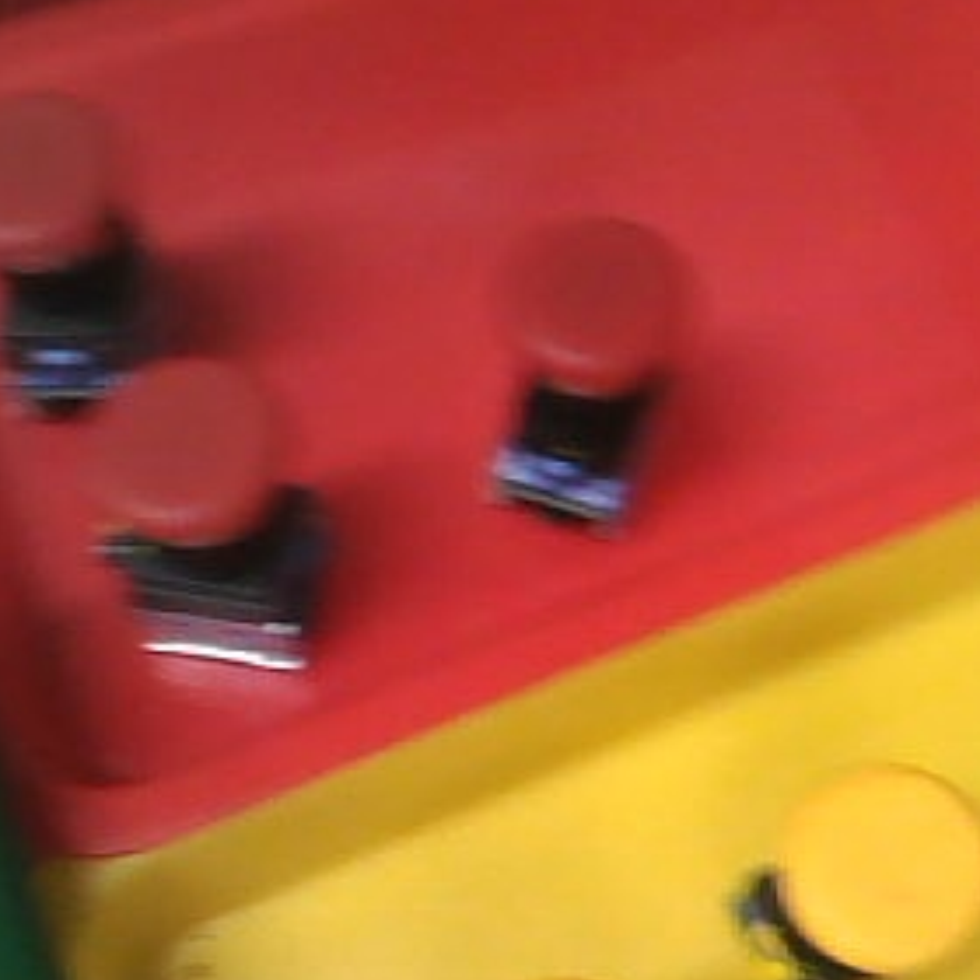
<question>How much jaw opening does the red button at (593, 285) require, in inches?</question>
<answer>The red button at (593, 285): about 1.4 in.</answer>
